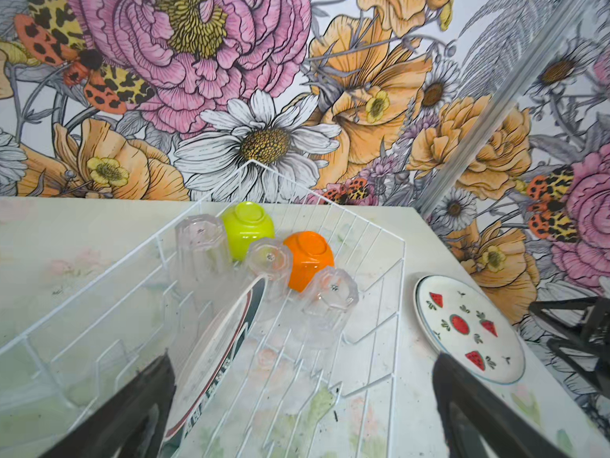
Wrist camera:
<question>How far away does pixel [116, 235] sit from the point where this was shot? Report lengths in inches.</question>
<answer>17.3</answer>
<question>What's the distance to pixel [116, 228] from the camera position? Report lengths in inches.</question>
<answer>17.6</answer>
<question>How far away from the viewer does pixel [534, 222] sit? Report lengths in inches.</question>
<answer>24.5</answer>
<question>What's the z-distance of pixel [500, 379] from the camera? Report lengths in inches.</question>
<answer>17.6</answer>
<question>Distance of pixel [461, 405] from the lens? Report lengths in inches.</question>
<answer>3.3</answer>
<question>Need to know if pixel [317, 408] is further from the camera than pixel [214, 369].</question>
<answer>Yes.</answer>
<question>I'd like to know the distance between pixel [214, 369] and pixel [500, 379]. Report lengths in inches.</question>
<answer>18.7</answer>
